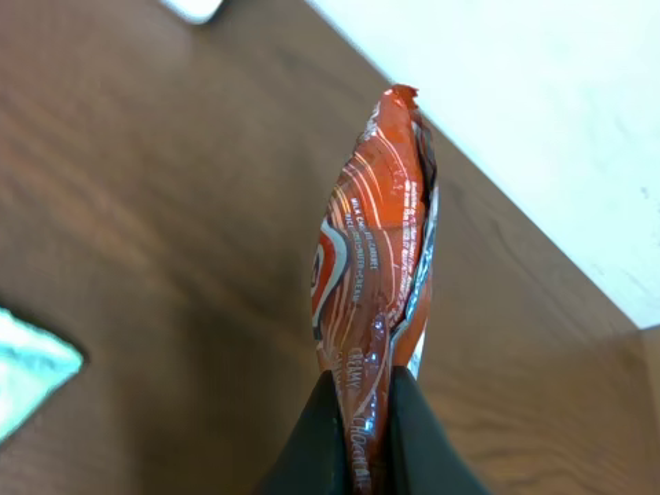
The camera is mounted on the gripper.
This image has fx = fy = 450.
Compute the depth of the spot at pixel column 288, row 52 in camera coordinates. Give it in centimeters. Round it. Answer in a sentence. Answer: In this image, the depth of the spot at pixel column 288, row 52 is roughly 41 centimeters.
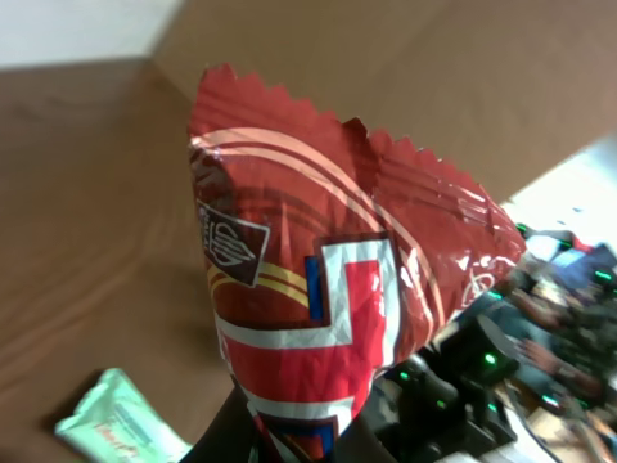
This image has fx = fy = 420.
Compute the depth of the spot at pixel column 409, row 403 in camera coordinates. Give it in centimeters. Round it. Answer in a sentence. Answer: In this image, the depth of the spot at pixel column 409, row 403 is roughly 51 centimeters.
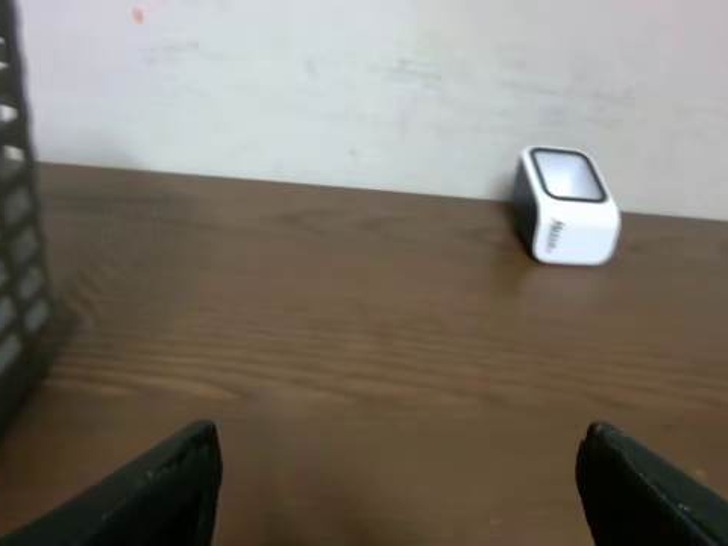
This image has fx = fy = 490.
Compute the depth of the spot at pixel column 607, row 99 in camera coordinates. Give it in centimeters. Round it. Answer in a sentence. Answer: In this image, the depth of the spot at pixel column 607, row 99 is roughly 57 centimeters.
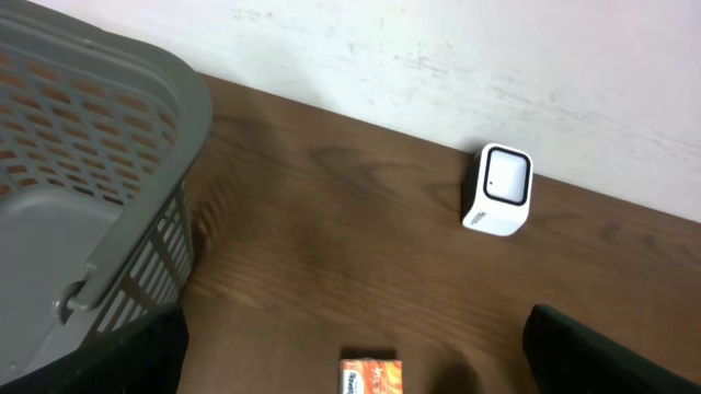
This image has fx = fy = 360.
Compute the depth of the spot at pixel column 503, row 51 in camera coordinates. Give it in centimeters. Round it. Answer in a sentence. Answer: In this image, the depth of the spot at pixel column 503, row 51 is roughly 48 centimeters.
